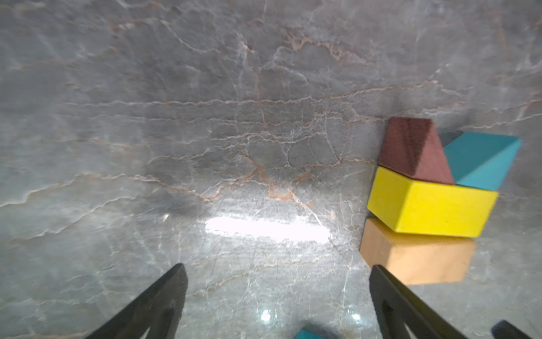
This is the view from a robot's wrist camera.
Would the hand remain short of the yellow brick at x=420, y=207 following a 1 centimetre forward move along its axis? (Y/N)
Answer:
Y
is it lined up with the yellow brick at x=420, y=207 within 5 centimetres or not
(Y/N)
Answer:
N
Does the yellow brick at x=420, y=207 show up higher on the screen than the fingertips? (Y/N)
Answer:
Y
